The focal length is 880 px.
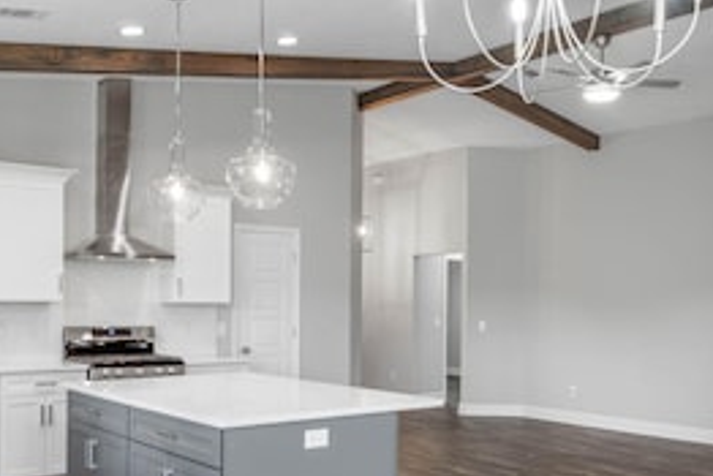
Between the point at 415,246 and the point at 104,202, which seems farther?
the point at 415,246

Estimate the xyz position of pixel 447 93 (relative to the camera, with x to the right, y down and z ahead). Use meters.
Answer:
(0.91, -1.41, 8.83)

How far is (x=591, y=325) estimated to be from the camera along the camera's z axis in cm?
926

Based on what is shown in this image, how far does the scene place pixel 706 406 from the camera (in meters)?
8.09

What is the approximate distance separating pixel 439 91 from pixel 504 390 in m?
3.48

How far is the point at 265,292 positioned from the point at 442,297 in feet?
13.1

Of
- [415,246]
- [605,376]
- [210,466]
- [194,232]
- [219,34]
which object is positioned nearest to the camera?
[210,466]

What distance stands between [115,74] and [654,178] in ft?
17.2

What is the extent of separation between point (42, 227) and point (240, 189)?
1927 millimetres

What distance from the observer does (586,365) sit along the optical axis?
9.28 meters

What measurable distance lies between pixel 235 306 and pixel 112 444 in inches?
132

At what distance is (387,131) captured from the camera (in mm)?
10471

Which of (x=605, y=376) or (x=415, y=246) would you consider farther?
(x=415, y=246)

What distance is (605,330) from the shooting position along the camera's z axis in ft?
29.9

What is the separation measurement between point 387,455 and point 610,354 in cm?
575

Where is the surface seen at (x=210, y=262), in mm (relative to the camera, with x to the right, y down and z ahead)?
(-1177, 211, 7161)

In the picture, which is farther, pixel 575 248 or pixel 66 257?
pixel 575 248

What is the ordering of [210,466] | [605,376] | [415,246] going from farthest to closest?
[415,246] → [605,376] → [210,466]

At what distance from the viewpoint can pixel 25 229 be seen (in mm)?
6277

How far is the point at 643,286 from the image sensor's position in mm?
8778

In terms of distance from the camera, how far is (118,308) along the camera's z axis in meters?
6.98

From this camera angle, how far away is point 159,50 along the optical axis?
6.44m

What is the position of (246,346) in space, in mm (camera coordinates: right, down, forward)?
(-955, 959, 7636)
